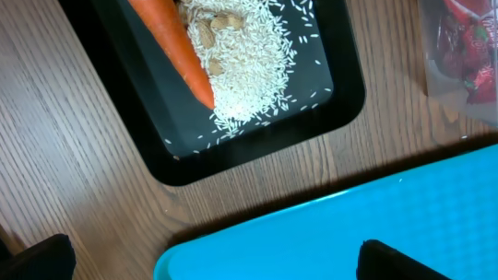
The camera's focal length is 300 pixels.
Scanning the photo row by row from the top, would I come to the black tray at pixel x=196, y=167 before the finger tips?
yes
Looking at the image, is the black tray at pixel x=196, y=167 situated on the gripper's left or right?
left
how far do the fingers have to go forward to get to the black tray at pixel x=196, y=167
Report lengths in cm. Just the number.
17.4
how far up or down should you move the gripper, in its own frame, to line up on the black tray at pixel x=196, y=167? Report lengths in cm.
7.0 down
